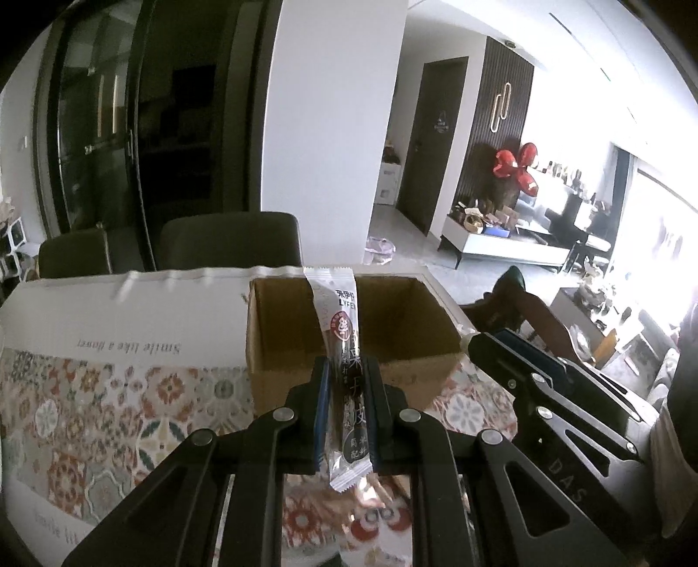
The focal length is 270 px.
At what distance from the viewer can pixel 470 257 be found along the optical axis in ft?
7.400

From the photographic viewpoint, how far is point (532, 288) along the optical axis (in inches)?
89.62

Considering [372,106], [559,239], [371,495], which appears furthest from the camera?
[559,239]

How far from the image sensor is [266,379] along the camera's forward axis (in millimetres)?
223

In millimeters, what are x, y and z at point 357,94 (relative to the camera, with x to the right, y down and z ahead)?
(51, -946, 998)

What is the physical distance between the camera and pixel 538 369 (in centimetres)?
10.6

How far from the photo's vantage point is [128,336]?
379mm

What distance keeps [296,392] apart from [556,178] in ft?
11.497

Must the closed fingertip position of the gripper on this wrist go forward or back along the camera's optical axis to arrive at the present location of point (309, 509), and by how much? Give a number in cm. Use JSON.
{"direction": "forward", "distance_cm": 10.8}

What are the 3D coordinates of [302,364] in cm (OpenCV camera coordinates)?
(-6.6, 10.3, 39.5)

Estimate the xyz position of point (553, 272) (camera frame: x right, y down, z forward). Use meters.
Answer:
(2.757, -0.323, 2.772)

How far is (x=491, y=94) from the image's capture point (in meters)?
1.618

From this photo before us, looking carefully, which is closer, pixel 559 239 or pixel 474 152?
pixel 474 152

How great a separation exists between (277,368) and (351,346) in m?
0.288

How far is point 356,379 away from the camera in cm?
11.9

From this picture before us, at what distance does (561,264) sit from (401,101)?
3116 millimetres

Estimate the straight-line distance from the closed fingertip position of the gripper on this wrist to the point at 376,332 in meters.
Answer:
0.298

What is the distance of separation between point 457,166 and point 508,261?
1.144 meters

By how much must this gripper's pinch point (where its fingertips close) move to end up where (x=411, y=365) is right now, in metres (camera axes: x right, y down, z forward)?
(0.065, 0.033, 0.122)

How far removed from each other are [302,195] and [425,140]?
2.242 metres

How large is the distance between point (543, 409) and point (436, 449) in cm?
5.6

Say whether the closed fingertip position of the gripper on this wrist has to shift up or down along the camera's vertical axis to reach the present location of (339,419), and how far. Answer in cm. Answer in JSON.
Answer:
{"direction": "down", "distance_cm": 2.3}

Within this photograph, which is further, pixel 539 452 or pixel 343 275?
pixel 343 275

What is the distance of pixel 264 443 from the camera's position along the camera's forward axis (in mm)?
65

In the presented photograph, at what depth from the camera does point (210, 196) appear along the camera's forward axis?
1304 mm

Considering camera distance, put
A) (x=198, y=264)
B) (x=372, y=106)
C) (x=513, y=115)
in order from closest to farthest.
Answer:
(x=198, y=264)
(x=372, y=106)
(x=513, y=115)
